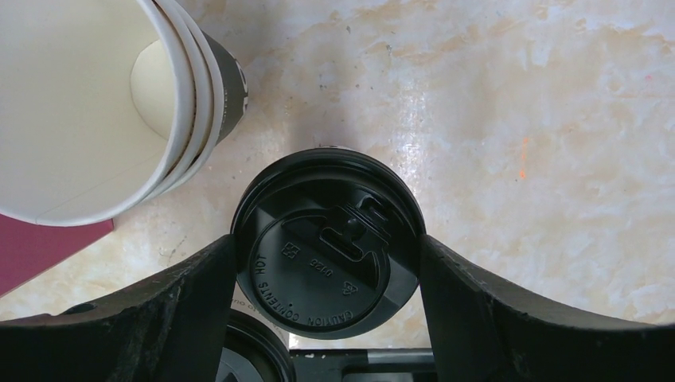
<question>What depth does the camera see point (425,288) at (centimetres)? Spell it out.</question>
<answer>Fourteen centimetres.</answer>
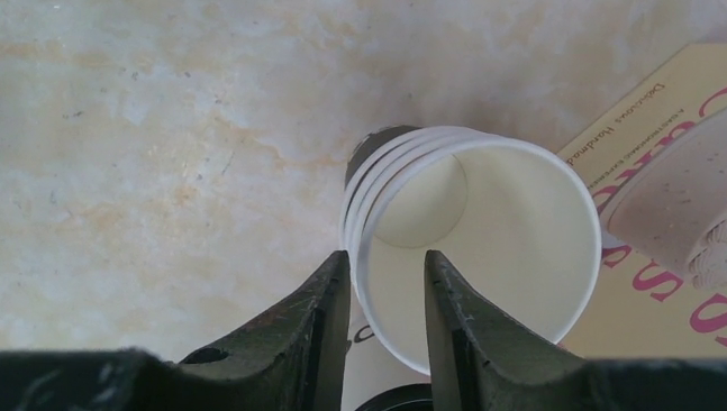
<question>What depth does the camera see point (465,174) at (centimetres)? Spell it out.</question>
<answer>Twenty-seven centimetres.</answer>
